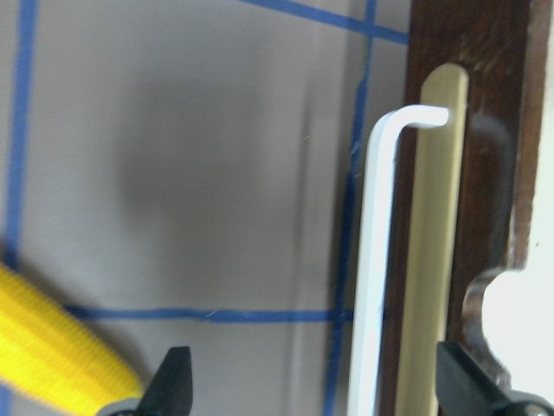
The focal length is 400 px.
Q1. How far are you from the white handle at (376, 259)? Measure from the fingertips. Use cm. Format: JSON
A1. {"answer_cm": 5.2}

